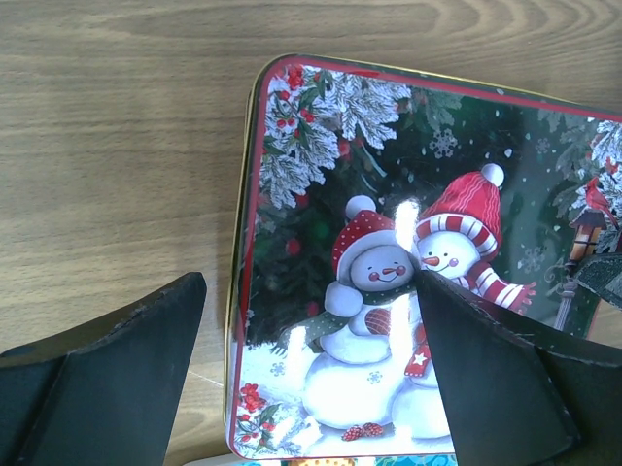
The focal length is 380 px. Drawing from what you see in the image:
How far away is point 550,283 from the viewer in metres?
0.151

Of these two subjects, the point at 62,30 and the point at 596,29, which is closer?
the point at 62,30

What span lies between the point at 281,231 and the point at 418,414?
0.354ft

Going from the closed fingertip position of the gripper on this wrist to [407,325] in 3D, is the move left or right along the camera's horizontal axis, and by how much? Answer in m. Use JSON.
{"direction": "right", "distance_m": 0.040}

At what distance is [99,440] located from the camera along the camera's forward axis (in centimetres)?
7.9

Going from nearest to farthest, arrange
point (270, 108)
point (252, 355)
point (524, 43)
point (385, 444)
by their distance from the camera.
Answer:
point (270, 108), point (252, 355), point (385, 444), point (524, 43)

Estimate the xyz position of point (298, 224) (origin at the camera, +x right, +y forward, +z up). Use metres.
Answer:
(-0.006, 0.138, 0.004)

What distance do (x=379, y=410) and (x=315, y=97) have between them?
13.4 cm

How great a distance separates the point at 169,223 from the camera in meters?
0.191

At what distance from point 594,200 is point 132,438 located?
0.559 feet

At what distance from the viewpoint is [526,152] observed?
0.447 ft

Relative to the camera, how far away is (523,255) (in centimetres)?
14.7

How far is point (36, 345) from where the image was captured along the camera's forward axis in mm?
82

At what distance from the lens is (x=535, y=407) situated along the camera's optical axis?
7.1 cm

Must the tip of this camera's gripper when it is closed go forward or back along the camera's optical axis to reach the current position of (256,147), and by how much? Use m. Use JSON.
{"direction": "back", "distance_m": 0.019}

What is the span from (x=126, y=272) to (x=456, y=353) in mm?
162

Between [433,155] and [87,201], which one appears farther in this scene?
[87,201]

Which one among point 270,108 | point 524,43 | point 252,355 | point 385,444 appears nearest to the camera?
point 270,108

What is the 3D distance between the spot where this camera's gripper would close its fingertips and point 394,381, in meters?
0.060

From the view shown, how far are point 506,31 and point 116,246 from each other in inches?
9.14

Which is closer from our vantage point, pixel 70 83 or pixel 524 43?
pixel 70 83

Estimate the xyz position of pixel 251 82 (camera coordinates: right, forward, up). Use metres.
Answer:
(-0.030, 0.182, 0.074)

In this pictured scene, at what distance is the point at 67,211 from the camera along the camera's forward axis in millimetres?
180

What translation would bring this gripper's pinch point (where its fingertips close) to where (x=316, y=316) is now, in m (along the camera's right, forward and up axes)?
(0.003, 0.000, -0.014)

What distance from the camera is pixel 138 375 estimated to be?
3.75 inches

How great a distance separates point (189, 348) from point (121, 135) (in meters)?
0.107

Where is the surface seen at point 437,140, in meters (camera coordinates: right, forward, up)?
(0.044, 0.135, 0.034)
